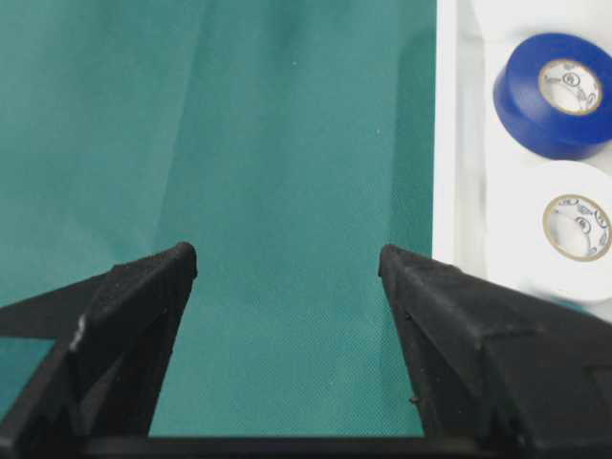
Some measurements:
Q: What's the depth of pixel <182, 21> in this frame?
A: 35.8 cm
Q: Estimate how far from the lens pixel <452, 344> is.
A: 10.4 cm
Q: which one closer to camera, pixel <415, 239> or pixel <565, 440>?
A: pixel <565, 440>
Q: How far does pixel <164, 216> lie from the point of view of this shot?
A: 31.5 cm
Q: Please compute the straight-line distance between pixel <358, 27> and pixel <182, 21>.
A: 10.3 cm
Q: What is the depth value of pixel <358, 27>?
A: 37.1 cm
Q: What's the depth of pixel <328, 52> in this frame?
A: 36.2 cm
